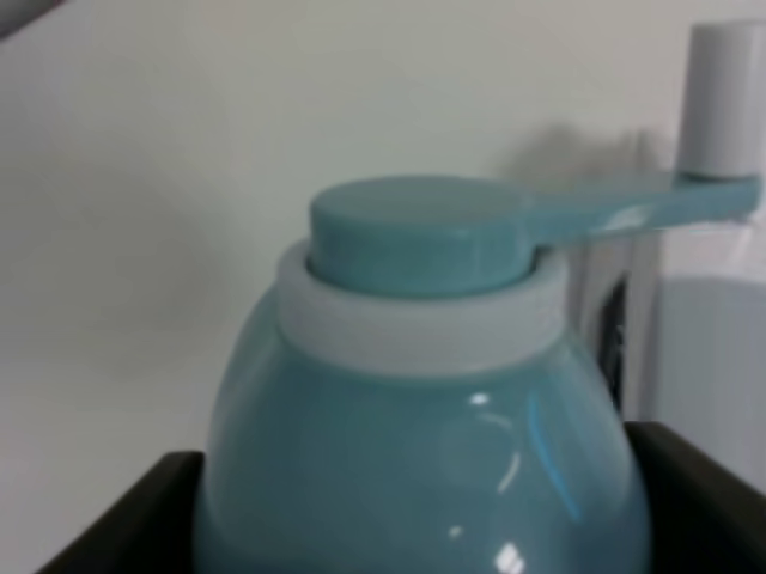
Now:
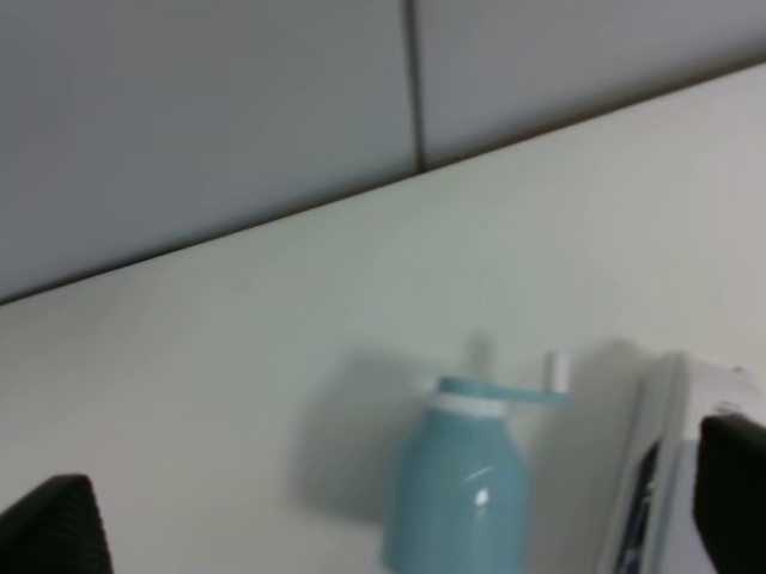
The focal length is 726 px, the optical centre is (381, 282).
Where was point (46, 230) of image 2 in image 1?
out of view
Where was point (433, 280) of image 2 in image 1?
[258, 108]
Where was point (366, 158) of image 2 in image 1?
out of view
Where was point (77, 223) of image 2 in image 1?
out of view
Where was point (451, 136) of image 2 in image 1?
out of view
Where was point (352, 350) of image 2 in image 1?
[167, 239]
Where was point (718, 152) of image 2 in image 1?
out of view
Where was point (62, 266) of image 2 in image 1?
out of view
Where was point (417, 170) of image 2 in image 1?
out of view
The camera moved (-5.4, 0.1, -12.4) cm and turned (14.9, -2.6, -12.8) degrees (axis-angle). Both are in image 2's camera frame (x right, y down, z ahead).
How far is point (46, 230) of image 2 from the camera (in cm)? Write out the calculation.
Same point in image 1: out of view, so can't triangulate
Depth by eye ≈ 34.4 cm
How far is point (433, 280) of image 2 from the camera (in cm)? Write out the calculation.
Same point in image 1: (258, 108)
Lens distortion: small
Corrected for the turn = (258, 108) rotated by (-14.9, 2.6, 12.8) degrees = (314, 281)
Shift in x = 314 - 433 = -119 px
Pixels from centre = 314 - 381 = -67 px
Depth = (focal length × move right - pixels from centre × move ahead) / shift = (726 × (-5.4) - (-67) × (-12.4)) / (-119) = (-3920.4 - 830.8) / (-119) = -4751.2 / (-119) = 39.9 cm
